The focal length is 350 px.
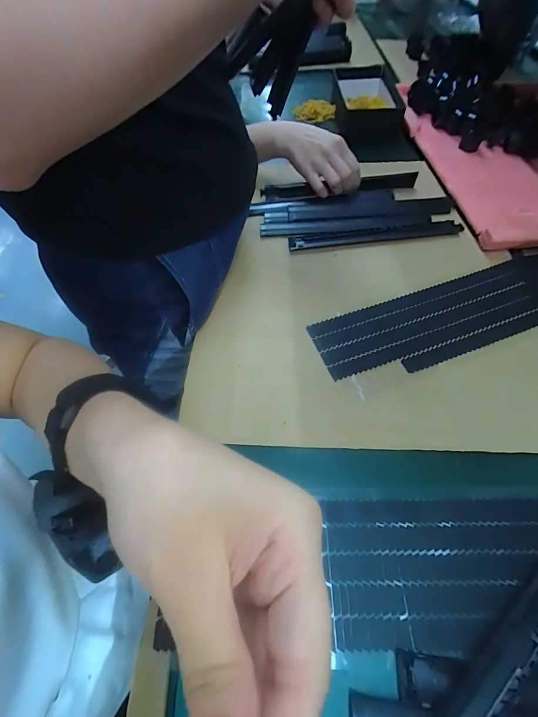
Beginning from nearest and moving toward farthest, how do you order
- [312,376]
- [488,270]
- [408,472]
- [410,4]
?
[408,472] < [312,376] < [488,270] < [410,4]

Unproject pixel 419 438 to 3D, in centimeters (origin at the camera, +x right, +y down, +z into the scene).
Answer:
(13.7, 7.3, 31.9)

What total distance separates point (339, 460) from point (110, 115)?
29.4cm

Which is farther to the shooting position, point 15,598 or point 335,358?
point 335,358

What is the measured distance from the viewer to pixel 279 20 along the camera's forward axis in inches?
12.83

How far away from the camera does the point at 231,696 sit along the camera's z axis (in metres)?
0.083

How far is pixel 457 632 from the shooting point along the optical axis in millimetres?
240

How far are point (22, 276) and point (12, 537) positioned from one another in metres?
0.419

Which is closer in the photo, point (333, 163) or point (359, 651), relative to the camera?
point (359, 651)

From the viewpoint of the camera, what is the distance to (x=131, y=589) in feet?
1.047

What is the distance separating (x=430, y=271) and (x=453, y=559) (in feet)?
1.033

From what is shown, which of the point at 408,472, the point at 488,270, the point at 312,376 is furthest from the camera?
the point at 488,270

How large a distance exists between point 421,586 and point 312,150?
1.739 feet

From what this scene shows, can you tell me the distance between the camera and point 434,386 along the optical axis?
349mm

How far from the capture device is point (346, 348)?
38.1 cm

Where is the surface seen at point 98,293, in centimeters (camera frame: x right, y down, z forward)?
(-18.0, -6.9, 37.1)

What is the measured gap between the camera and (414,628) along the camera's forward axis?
24.2 centimetres

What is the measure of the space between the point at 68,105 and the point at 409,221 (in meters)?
0.438

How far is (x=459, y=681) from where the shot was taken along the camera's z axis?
0.221 metres

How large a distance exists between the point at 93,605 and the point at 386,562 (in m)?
0.238

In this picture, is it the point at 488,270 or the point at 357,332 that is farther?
the point at 488,270

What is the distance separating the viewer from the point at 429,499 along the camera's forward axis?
290 mm

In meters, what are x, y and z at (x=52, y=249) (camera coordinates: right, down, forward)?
(-0.212, -0.107, 0.342)
